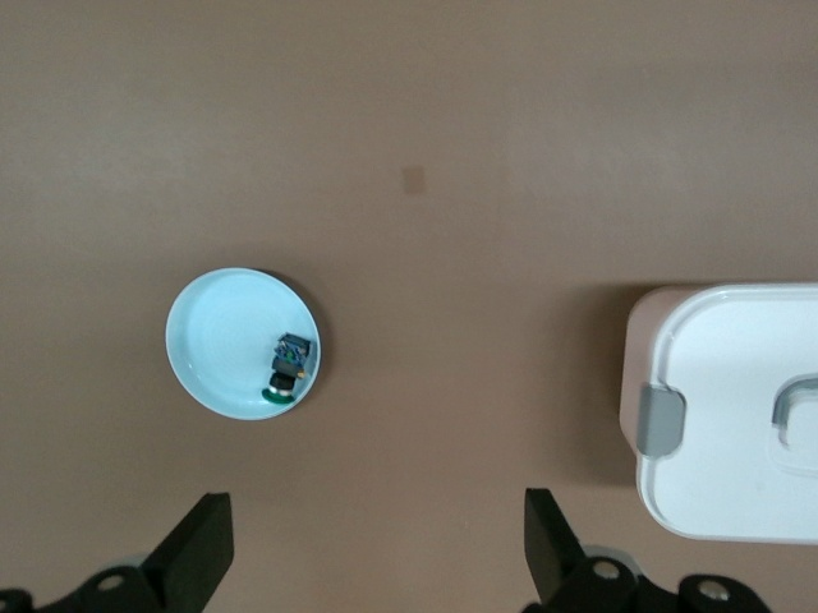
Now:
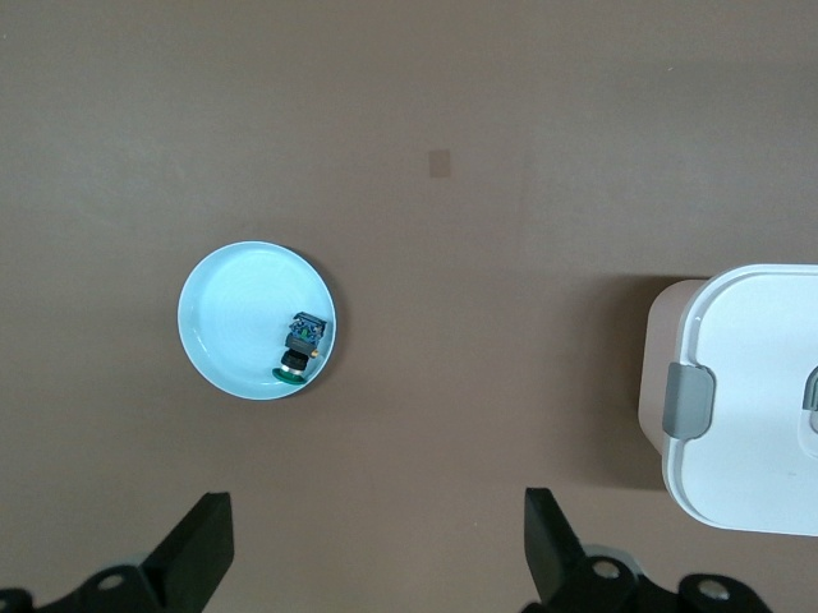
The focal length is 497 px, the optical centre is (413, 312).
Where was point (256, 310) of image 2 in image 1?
[241, 333]
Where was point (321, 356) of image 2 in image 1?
[308, 375]
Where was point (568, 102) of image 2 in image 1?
[541, 112]
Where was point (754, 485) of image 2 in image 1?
[724, 498]
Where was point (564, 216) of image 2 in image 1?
[541, 228]
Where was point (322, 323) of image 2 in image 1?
[307, 344]
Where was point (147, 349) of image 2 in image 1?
[140, 373]
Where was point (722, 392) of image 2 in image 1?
[692, 413]
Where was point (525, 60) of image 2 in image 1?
[496, 70]
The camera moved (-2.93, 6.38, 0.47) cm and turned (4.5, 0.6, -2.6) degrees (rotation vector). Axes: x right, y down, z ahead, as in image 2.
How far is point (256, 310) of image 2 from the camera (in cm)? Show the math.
Match in image 1: (241, 333)
Lens distortion: small
Corrected for the turn = (241, 333) rotated by (-4.5, -0.6, 2.6) degrees = (232, 364)
Shift in y = 364 − 310 = 54 px
Pixels from centre = 364 − 312 = 52 px
Depth = (focal length × move down − pixels from centre × move ahead) / shift = (497 × 6.38 − 52 × 0.47) / 54 = (3170.86 − 24.44) / 54 = 3146.42 / 54 = 58.3 cm
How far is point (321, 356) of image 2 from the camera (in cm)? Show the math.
Match in image 1: (308, 375)
Lens distortion: small
Corrected for the turn = (308, 375) rotated by (-4.5, -0.6, 2.6) degrees = (297, 410)
Shift in y = 410 − 356 = 54 px
Pixels from centre = 410 − 312 = 98 px
Depth = (focal length × move down − pixels from centre × move ahead) / shift = (497 × 6.38 − 98 × 0.47) / 54 = (3170.86 − 46.06) / 54 = 3124.8 / 54 = 57.9 cm
